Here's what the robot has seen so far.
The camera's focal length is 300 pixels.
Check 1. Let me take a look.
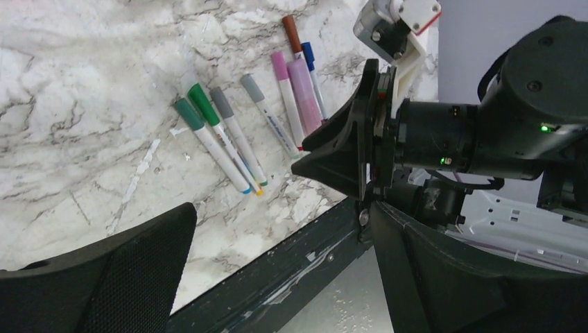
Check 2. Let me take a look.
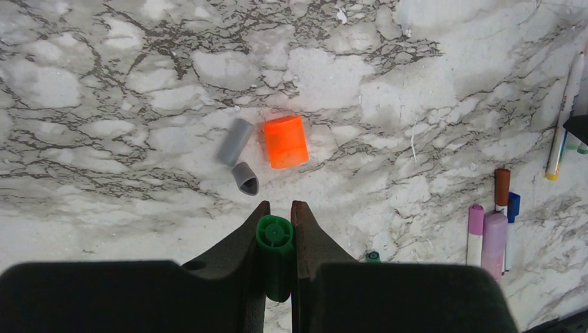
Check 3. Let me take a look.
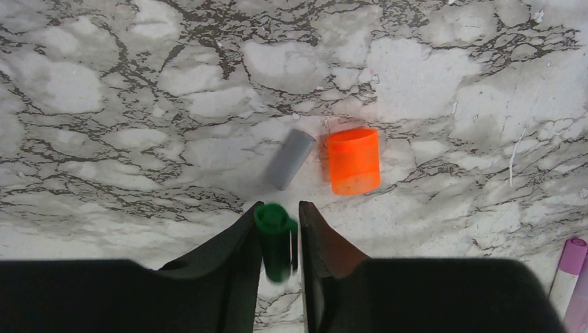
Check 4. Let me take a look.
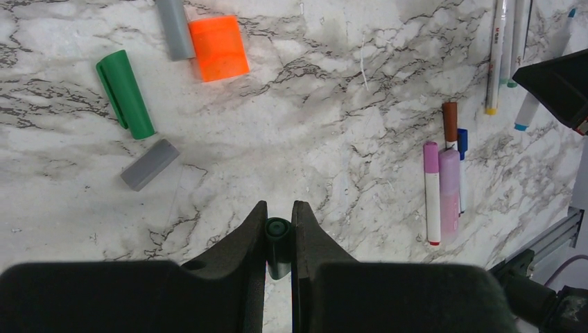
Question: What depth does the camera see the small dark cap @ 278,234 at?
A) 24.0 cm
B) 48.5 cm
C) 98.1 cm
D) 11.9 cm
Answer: D

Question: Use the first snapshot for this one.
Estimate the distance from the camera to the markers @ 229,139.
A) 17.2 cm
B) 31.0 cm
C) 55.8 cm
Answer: B

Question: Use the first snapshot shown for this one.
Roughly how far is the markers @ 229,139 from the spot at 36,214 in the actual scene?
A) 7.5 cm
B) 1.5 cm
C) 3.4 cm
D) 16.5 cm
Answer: D

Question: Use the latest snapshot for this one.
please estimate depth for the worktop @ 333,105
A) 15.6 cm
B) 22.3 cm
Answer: B

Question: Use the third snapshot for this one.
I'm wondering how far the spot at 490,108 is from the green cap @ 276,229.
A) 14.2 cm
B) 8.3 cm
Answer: A

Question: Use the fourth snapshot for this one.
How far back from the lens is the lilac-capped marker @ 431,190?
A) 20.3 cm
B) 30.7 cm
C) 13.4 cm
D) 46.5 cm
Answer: B

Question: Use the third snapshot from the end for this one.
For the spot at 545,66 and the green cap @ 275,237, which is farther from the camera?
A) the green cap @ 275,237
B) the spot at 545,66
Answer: B

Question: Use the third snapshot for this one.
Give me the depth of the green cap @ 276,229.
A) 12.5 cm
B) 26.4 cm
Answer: A

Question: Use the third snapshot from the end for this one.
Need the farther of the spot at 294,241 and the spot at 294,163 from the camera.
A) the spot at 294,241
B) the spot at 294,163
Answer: B

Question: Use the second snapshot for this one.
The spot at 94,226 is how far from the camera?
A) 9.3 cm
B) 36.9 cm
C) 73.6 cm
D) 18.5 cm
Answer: D

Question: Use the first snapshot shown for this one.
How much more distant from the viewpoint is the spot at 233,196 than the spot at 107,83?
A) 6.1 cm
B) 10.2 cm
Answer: B

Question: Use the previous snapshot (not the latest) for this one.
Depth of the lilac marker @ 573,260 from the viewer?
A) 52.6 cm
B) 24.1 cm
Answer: B

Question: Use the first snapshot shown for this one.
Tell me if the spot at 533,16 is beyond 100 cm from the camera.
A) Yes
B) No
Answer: B

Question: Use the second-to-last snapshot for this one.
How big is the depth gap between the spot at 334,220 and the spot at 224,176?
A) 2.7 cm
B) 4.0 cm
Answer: A

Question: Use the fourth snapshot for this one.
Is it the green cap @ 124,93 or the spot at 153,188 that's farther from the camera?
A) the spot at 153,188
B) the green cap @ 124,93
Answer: A

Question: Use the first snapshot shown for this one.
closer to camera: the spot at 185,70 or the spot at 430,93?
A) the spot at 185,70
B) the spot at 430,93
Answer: A

